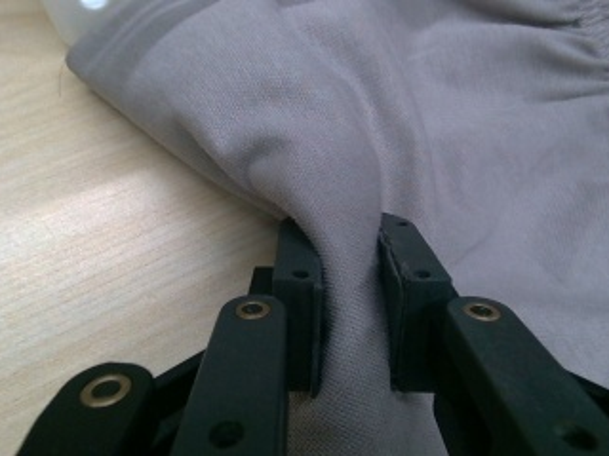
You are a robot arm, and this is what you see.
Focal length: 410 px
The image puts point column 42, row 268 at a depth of 11.7 centimeters.
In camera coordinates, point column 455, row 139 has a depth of 12.8 centimeters.
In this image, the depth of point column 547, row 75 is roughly 14.8 centimeters.
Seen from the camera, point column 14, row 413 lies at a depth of 10.2 centimeters.
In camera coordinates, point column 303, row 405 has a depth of 8.1 centimeters.
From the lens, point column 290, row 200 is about 8.7 centimeters away.
